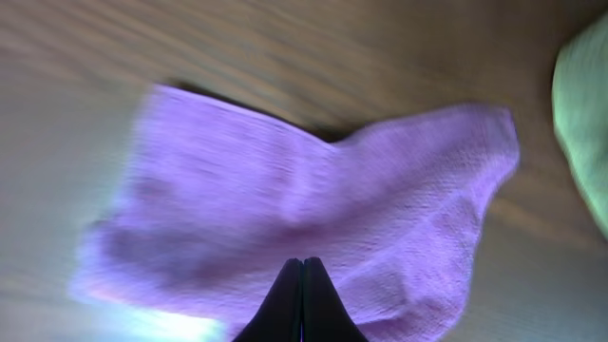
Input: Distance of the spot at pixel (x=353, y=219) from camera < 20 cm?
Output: no
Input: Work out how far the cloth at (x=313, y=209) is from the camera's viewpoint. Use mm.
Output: 240 mm
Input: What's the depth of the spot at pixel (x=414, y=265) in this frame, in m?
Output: 0.246 m
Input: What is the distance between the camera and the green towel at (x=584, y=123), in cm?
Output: 21.8 cm
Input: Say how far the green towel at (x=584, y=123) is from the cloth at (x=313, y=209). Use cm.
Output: 20.4 cm
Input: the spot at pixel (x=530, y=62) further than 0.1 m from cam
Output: yes
